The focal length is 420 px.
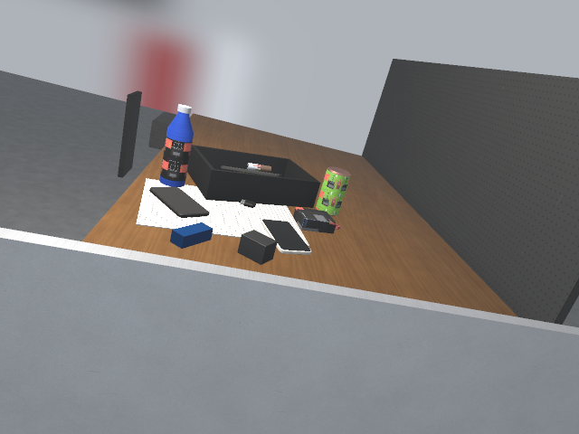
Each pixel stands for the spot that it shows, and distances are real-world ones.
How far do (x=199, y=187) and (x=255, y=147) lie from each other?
0.635 metres

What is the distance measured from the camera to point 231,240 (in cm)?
84.0

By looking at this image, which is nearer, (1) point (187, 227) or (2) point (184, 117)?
(1) point (187, 227)

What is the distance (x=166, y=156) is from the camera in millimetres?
1004

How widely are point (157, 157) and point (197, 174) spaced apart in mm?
210

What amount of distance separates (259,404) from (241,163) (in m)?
0.785

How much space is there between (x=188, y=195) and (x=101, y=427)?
54.1 centimetres

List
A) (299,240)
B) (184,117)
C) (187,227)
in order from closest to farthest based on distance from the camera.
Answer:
1. (187,227)
2. (299,240)
3. (184,117)

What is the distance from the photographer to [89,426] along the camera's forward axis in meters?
0.530

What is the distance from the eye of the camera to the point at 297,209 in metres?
1.026

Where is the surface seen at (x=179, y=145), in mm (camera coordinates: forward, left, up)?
(991, 255, 167)

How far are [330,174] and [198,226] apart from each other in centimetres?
42.0

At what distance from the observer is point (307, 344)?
20.15 inches

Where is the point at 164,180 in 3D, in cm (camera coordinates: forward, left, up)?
(102.4, 29.9, 8.8)

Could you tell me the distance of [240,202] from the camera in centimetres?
104.5

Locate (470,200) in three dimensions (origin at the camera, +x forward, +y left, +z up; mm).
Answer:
(1094, -487, 45)

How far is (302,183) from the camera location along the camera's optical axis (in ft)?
3.608

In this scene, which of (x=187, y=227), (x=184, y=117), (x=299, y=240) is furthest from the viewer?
(x=184, y=117)

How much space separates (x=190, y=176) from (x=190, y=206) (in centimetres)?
23.5

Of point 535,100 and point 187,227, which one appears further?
point 535,100

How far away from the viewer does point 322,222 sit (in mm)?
992

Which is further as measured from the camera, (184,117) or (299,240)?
(184,117)

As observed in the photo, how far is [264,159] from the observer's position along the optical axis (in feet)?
4.062
